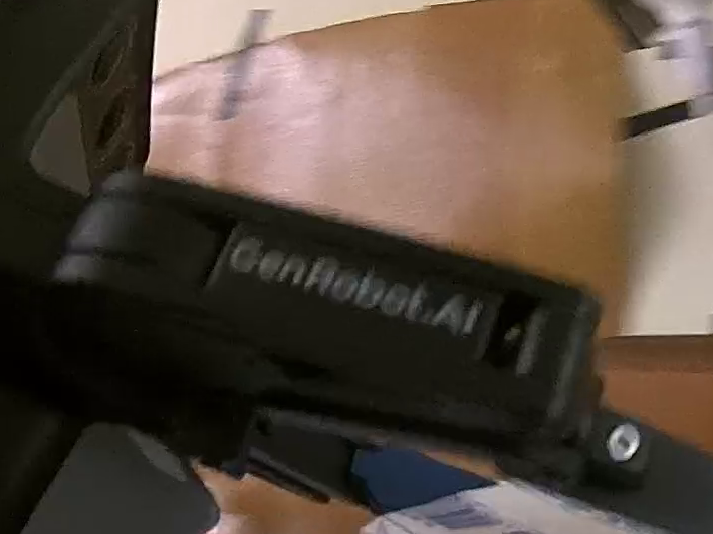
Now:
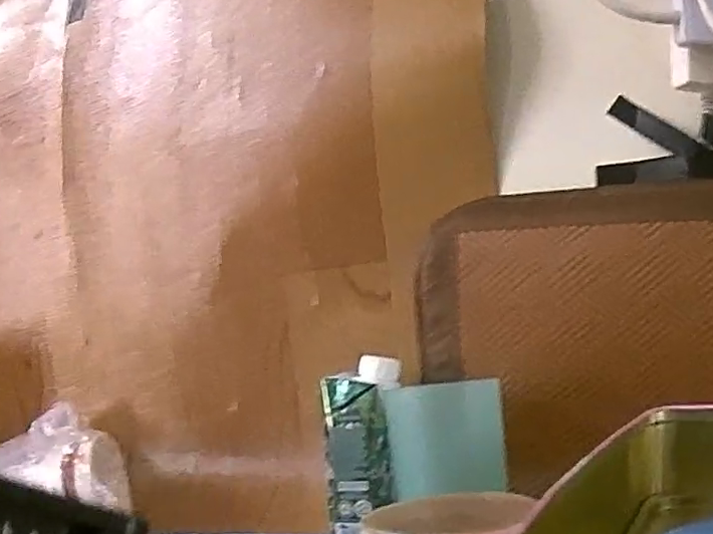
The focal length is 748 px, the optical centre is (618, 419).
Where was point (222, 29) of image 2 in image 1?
[367, 146]
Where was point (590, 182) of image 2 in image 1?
[711, 328]
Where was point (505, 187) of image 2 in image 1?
[631, 328]
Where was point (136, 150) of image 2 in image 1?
hidden
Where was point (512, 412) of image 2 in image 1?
out of view
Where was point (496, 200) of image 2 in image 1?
[622, 340]
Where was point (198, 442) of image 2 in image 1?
[326, 530]
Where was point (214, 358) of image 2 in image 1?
hidden
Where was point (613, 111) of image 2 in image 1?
out of view
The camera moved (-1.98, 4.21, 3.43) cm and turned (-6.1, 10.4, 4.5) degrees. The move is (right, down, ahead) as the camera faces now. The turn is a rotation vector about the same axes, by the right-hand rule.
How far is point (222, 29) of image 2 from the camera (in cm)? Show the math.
In image 1: (367, 146)
Lens distortion: too large to triangulate
Depth by eye ≈ 49.3 cm
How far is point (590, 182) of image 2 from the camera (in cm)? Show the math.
In image 1: (711, 328)
Lens distortion: too large to triangulate
Depth by eye ≈ 53.6 cm
